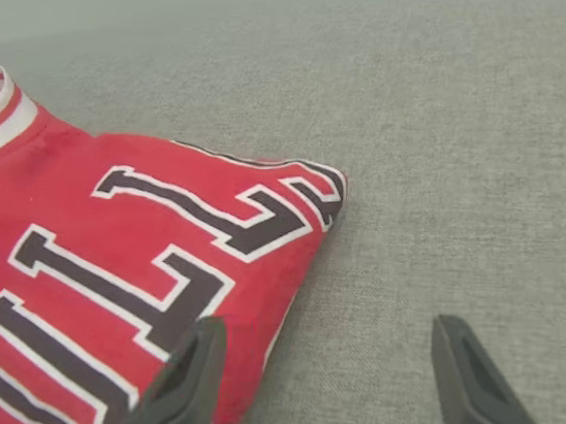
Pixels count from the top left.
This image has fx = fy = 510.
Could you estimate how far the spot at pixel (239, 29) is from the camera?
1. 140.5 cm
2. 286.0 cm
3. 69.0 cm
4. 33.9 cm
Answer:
4
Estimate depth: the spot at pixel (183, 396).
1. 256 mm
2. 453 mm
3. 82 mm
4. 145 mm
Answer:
3
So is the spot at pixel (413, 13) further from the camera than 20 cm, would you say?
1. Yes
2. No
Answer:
1
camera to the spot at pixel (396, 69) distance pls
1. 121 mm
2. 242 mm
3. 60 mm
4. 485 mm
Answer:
2
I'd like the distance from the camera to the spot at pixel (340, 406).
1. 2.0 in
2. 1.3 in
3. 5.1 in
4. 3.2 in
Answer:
3
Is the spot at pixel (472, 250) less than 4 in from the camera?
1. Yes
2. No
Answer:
2
